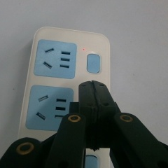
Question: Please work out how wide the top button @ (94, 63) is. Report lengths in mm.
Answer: 12 mm.

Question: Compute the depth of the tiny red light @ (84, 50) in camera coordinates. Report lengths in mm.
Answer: 140 mm.

